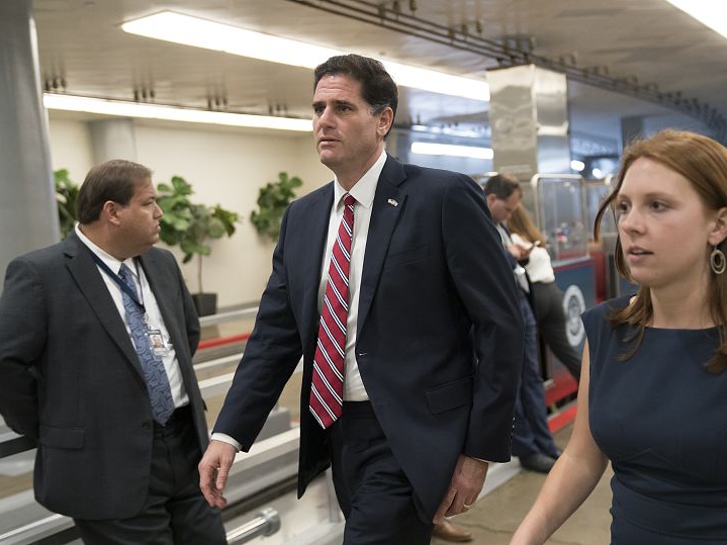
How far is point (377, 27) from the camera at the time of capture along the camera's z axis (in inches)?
284

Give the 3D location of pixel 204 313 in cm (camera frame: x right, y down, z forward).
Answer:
(-283, 74, 1337)

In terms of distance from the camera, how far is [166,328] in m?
2.59

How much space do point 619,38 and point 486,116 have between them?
6.41 metres

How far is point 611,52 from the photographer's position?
9.20 m

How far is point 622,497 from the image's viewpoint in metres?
1.48

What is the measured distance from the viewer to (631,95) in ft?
40.9

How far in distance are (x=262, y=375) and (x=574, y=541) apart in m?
2.21

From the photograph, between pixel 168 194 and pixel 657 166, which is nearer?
pixel 657 166

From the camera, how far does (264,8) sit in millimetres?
6321

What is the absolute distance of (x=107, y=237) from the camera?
2474mm

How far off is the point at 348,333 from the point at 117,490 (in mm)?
935

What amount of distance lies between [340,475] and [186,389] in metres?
0.78

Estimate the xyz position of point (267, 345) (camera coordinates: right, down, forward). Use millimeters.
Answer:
(-282, 214, 2196)

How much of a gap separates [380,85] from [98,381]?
1261mm

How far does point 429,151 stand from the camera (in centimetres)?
1811

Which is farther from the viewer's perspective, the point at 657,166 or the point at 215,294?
the point at 215,294

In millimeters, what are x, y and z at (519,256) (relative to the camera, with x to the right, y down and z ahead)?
(982, -102, 4701)

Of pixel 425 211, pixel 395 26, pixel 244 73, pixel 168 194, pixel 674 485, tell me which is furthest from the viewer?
pixel 168 194

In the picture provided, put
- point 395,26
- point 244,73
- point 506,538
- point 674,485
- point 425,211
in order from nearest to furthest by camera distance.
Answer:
1. point 674,485
2. point 425,211
3. point 506,538
4. point 395,26
5. point 244,73

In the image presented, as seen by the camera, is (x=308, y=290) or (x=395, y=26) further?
(x=395, y=26)

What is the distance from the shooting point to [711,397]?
138cm

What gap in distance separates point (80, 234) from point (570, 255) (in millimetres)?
5098
